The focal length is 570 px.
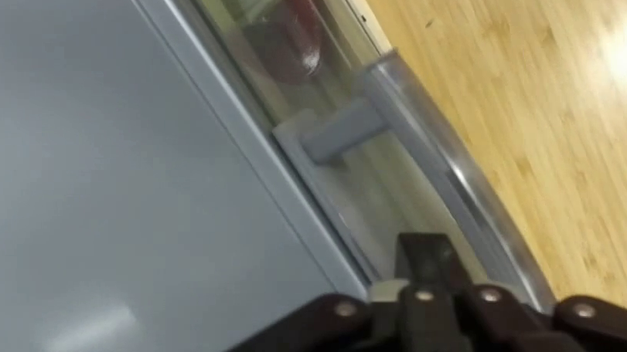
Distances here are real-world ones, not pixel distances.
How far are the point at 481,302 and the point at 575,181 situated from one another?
1.105 feet

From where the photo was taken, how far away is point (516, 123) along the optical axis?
0.419 meters

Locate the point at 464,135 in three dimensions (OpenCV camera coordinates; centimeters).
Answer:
(11.4, -3.1, 42.9)

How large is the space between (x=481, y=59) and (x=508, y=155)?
75mm

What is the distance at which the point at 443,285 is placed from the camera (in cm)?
13.4

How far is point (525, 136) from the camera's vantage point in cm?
42.0

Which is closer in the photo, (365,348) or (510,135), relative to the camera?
(365,348)

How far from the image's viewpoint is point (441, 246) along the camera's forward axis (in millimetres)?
155

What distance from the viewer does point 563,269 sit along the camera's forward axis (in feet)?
1.426

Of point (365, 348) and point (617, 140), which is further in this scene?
point (617, 140)

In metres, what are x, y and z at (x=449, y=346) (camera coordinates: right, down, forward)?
(0.024, 0.030, 0.099)

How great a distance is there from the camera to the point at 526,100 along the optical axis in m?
0.414

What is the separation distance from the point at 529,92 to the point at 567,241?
11.9 cm

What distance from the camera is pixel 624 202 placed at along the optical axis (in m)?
0.415

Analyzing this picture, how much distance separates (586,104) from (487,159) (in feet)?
0.256

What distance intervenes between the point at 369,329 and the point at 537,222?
13.89 inches

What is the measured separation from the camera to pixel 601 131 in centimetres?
40.7

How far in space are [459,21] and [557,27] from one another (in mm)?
67

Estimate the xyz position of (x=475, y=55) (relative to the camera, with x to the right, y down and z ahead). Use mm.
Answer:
(118, -87, 415)

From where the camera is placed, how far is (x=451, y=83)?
16.67 inches
